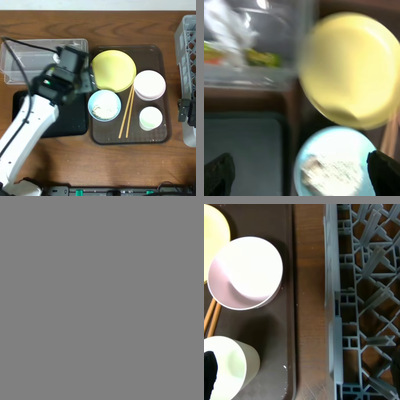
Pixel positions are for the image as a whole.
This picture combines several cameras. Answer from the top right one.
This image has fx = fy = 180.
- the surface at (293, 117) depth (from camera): 11 inches
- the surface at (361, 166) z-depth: 10 inches
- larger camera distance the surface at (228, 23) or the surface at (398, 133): The surface at (398, 133)
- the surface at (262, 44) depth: 11 inches
